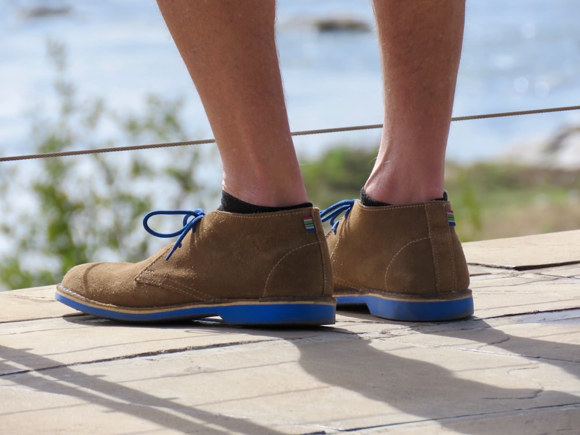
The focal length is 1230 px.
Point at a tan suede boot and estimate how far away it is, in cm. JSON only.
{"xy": [218, 272], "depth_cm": 128.9}
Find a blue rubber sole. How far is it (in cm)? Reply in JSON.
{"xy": [222, 311], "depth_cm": 129.5}
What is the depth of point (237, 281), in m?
1.28
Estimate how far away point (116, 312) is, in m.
1.32
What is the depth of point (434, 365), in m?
1.12
